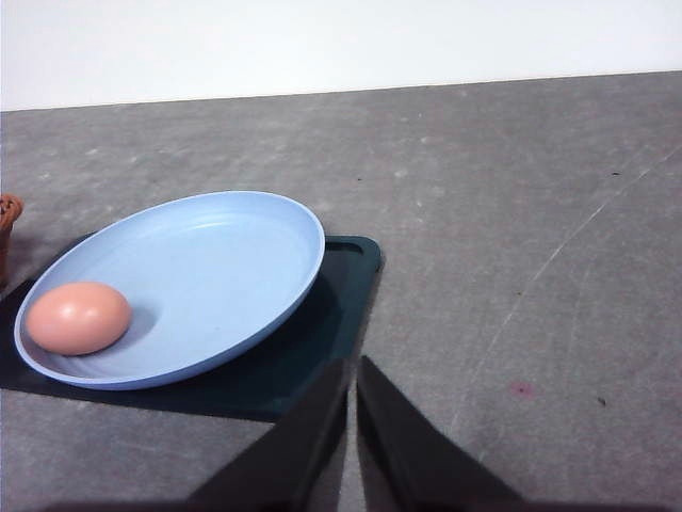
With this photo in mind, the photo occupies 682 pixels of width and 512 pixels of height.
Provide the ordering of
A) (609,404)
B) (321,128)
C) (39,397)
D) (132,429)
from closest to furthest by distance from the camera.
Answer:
(609,404)
(132,429)
(39,397)
(321,128)

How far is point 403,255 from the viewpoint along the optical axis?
1.163ft

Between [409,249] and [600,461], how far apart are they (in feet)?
0.615

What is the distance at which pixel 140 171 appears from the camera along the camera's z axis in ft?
1.787

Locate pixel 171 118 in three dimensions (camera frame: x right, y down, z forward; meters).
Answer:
(-0.257, -0.195, 0.693)

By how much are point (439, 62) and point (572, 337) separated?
0.497 metres

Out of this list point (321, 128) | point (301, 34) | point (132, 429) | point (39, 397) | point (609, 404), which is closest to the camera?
point (609, 404)

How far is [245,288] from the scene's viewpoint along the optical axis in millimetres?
327

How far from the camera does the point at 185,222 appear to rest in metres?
0.391

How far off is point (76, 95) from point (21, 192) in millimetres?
329

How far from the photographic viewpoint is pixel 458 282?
323mm

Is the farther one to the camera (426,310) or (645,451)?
(426,310)

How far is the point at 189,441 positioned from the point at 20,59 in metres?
0.798

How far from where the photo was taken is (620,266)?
1.042ft

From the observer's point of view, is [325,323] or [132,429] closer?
[132,429]

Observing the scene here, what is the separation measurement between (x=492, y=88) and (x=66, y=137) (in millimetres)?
592

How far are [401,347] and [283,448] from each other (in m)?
0.207

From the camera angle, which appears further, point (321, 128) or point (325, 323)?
point (321, 128)

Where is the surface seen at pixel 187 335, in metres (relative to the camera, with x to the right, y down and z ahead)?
(-0.101, 0.050, 0.298)

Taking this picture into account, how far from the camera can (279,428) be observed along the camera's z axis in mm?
85

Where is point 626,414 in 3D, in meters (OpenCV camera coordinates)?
(0.130, 0.075, 0.229)

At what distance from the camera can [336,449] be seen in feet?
0.287

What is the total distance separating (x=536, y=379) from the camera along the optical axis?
0.824 feet
